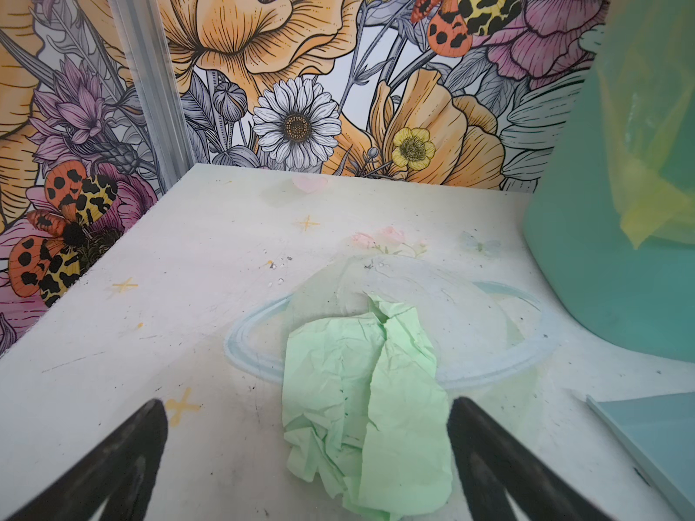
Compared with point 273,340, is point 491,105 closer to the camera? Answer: No
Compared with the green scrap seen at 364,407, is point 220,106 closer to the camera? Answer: No
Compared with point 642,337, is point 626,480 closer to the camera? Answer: Yes
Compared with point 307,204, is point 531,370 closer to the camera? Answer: Yes
